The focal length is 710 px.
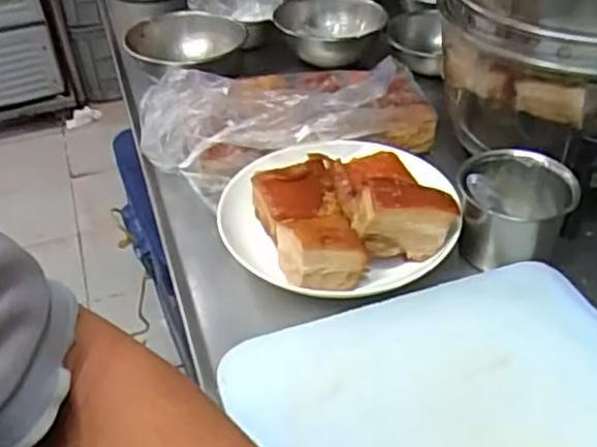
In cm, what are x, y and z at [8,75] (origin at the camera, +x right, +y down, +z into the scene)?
(-84.3, -43.2, 211.9)

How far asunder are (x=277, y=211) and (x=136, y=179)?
2.145 feet

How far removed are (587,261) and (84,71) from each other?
1856mm

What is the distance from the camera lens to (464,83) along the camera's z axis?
0.806 metres

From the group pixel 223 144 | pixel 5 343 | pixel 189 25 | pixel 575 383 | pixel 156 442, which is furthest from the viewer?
pixel 189 25

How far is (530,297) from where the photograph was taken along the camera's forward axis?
2.098 feet

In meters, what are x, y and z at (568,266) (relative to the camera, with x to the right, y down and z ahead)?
(0.278, 0.045, 0.715)

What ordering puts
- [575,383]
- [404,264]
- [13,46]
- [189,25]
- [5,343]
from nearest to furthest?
1. [5,343]
2. [575,383]
3. [404,264]
4. [189,25]
5. [13,46]

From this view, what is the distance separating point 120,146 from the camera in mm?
1343

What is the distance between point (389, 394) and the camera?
568mm

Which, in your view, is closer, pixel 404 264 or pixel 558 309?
pixel 558 309

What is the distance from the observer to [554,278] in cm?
66.4

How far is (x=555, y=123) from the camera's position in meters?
0.728

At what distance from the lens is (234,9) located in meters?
1.115

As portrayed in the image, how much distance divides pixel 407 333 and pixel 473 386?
0.075m

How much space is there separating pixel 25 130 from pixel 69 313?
1966mm

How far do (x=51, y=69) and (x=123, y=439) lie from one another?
198.0cm

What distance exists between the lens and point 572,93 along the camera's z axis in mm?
677

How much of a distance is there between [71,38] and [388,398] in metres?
1.937

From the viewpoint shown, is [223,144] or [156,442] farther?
[223,144]

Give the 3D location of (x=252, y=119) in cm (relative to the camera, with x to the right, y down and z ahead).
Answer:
(-5.1, -11.8, 80.5)

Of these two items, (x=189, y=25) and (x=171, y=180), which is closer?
(x=171, y=180)

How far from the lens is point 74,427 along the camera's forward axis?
1.138ft
